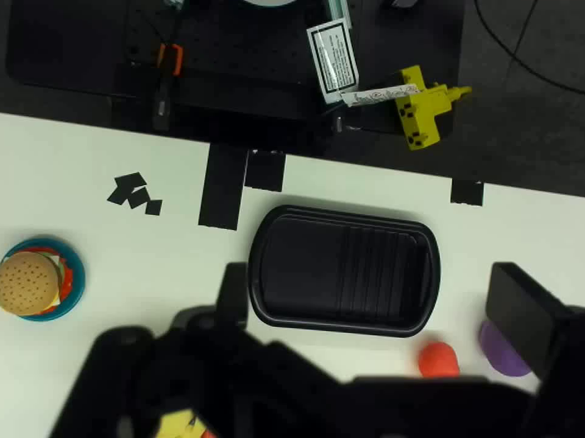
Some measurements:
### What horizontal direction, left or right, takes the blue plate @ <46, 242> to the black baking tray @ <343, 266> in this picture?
right

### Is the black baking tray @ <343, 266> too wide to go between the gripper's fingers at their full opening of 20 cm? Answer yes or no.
no

